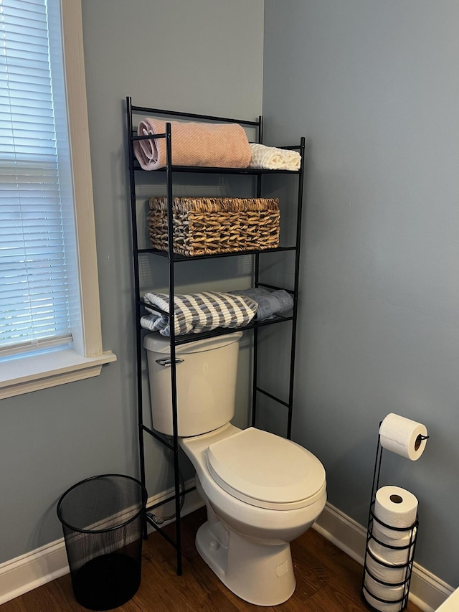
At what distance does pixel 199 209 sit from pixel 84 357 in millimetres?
667

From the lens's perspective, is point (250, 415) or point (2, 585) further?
point (250, 415)

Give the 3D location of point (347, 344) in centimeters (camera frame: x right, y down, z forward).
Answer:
(44, 14, 183)

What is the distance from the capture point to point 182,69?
1768 mm

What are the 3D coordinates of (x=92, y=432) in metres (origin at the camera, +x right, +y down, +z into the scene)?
(-0.51, 0.47, 1.81)

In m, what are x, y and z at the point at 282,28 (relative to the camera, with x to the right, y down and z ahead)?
(0.21, -1.07, 1.87)

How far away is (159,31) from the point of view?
169 centimetres

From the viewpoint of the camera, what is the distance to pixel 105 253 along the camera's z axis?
170 centimetres

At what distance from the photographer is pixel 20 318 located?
1.66 meters

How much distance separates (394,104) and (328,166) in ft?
1.05

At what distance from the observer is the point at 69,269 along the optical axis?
1.69 m

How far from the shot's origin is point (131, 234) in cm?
175

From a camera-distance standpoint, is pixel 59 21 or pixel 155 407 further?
pixel 155 407

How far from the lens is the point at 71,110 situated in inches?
59.6

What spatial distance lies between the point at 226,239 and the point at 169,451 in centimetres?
96

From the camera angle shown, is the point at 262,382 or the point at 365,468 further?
the point at 262,382

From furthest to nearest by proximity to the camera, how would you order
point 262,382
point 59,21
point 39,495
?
point 262,382 → point 39,495 → point 59,21

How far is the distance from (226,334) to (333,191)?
0.67 m

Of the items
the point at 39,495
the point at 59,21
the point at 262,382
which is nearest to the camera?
the point at 59,21

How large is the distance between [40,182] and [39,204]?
0.24ft

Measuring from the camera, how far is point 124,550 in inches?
69.5

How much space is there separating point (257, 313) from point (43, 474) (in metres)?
0.97

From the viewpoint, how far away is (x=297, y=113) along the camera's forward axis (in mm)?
1876
